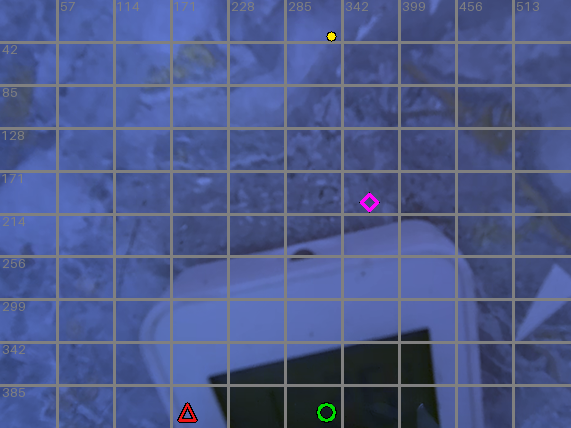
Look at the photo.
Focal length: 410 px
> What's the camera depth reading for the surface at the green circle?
Depth: 7.3 cm.
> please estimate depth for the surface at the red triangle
About 7.5 cm.
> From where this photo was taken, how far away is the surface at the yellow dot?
It's roughly 6.9 cm from the lens.
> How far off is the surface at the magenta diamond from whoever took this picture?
Close to 7.7 cm.
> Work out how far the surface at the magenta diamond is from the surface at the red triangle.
About 4.7 cm, straight-line.
